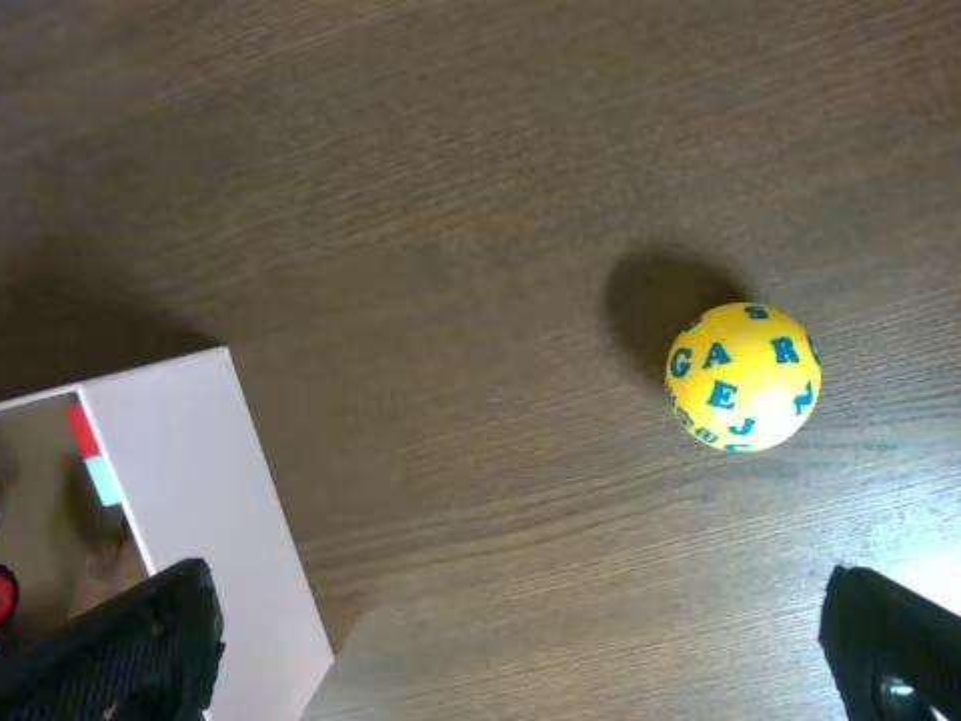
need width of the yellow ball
Around 62 mm

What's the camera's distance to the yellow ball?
Around 262 mm

